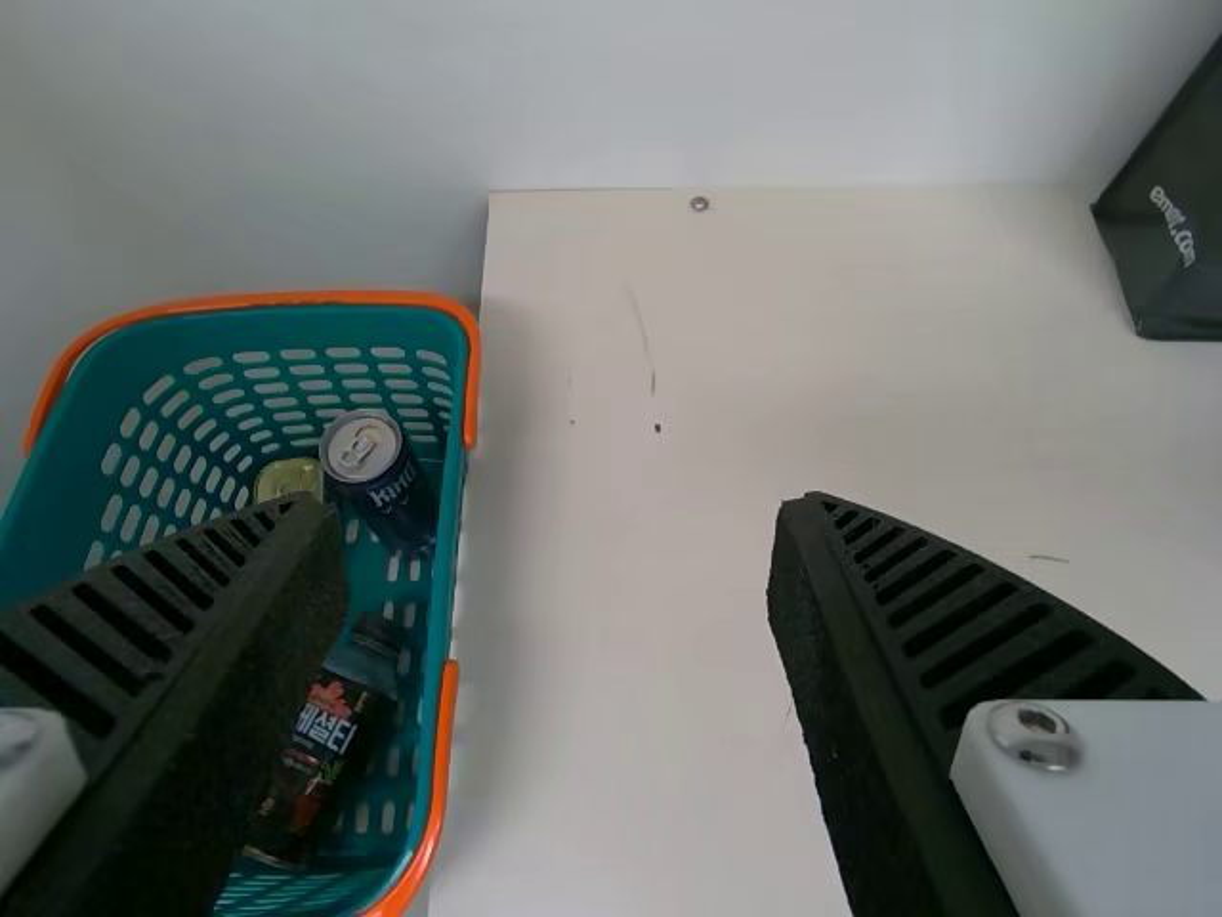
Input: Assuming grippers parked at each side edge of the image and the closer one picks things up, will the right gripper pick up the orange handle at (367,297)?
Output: no
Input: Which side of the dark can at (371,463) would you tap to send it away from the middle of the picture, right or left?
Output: right
